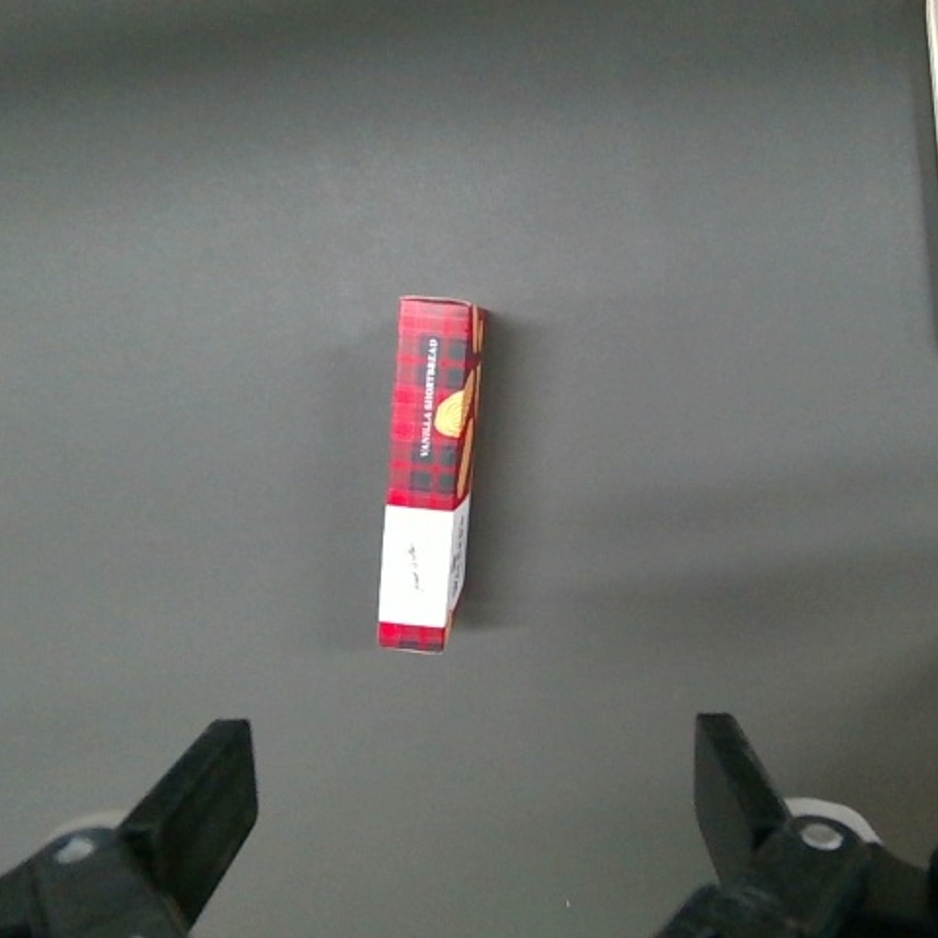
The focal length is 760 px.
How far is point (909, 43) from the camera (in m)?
0.479
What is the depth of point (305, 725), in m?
0.581
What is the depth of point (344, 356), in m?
0.529
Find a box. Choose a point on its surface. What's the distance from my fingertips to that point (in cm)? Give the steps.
Where the fingertips would meet: pixel (469, 722), depth ~ 16.3 cm
Box: pixel (438, 331), depth ~ 42.8 cm
Forward = object depth - fingertip depth = 42.8 - 16.3 = 26.5 cm
Right of the fingertips ~ -3.7 cm
Down from the fingertips ~ -13.6 cm
Straight-line distance = sqrt(forward**2 + right**2 + down**2) = sqrt(26.5**2 + (-3.7)**2 + (-13.6)**2) = 30.0 cm
